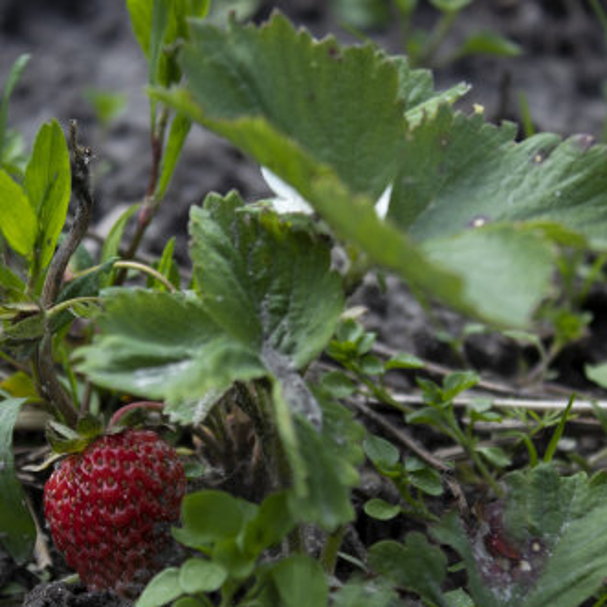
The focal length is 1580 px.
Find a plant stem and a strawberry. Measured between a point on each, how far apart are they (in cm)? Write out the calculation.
Plant stem: pixel (55, 283), depth ≈ 32.5 cm
Strawberry: pixel (116, 508), depth ≈ 30.8 cm
Offset across the image ≈ 4.7 cm
Depth offset = 32.5 - 30.8 = 1.7 cm
Total distance = √(offset across the image² + depth offset²) = √(4.7² + 1.7²) = 5.0 cm
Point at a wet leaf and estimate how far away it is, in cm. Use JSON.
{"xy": [551, 545], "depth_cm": 29.5}
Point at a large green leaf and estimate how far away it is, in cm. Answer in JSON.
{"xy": [420, 162], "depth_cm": 28.6}
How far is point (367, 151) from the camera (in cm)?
27.9
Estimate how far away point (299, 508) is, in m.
0.264
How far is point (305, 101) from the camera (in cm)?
28.0
